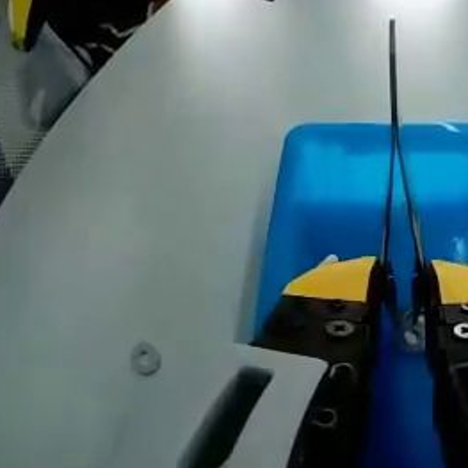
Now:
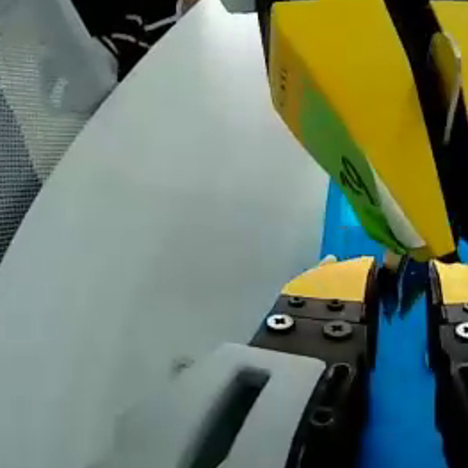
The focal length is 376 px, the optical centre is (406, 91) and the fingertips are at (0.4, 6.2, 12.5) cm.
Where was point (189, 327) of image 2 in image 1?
[157, 316]
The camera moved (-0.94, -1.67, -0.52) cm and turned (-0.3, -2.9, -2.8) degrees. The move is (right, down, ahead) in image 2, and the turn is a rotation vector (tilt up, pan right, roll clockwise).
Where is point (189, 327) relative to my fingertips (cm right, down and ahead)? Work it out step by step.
In image 1: (157, 316)
Lens distortion: too large to triangulate
Depth ~ 13.6 cm
Right of the camera ~ -10.7 cm
Down from the camera ~ 11.7 cm
From the fingertips = (right, down, depth) - fingertips = (-10.7, 11.7, 13.6) - (0.4, 6.2, 12.5) = (-11.1, 5.5, 1.1) cm
Is that point where the fingertips would close? no
